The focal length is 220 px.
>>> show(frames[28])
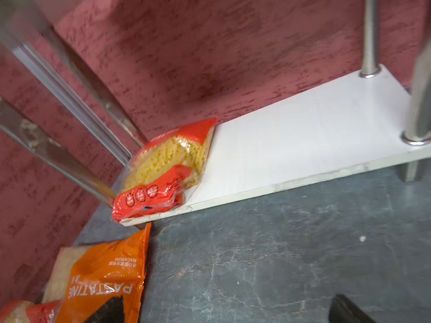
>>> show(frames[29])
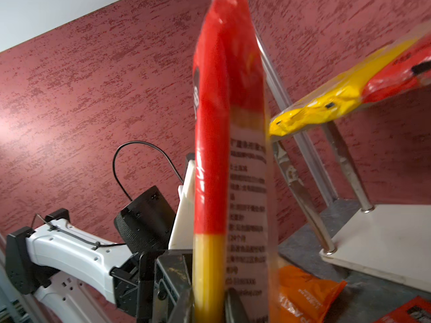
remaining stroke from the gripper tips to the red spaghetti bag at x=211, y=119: 21 mm
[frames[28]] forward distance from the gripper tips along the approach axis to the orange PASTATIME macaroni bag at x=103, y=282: 191 mm
